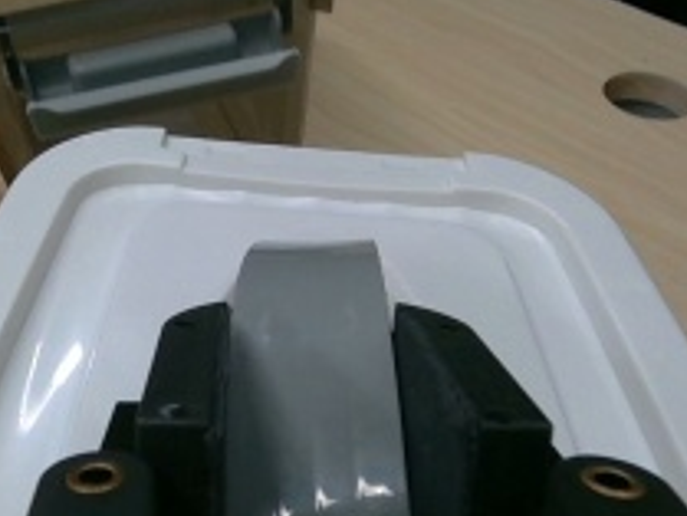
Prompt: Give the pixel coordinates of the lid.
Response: (87, 290)

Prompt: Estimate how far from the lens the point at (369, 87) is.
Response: around 17.2 inches

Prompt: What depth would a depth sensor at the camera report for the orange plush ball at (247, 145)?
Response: This photo doesn't show any orange plush ball.

